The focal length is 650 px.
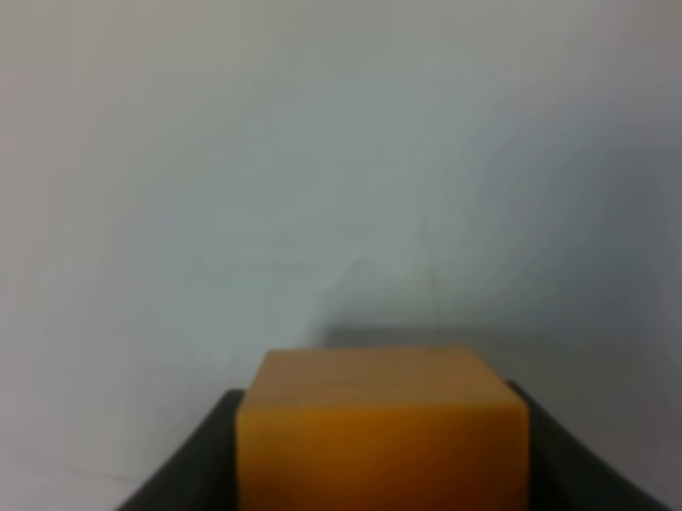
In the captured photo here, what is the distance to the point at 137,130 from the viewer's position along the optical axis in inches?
6.70

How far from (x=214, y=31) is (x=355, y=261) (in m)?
0.069

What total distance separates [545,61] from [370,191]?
0.050 metres

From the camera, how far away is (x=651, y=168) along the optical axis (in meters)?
0.149

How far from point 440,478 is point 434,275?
0.066 metres

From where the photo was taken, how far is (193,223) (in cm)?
16.6

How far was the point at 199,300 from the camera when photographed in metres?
0.164

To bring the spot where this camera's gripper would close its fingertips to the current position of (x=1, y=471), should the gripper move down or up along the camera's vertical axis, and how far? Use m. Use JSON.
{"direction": "down", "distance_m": 0.025}

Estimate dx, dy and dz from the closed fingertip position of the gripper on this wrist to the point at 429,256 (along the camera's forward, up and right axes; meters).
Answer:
(0.035, 0.030, 0.018)

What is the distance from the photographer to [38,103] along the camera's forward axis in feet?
0.571

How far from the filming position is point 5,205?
0.173m

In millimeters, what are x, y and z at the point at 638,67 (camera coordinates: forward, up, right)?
(149, 43, 67)

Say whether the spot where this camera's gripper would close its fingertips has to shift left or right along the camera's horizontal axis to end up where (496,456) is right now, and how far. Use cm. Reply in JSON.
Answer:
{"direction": "right", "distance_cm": 2.0}

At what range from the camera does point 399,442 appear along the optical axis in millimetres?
96

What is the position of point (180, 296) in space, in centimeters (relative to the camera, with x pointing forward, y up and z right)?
(16.5, -1.0, -4.1)

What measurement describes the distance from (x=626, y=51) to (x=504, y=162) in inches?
1.43

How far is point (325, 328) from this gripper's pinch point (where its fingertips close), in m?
0.041

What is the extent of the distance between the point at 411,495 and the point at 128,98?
0.126 meters

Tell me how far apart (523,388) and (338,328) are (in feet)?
0.149

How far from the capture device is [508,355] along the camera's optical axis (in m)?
0.152

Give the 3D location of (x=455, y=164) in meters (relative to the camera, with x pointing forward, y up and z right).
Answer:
(0.155, 0.022, 0.027)

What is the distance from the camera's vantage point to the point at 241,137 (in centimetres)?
16.5
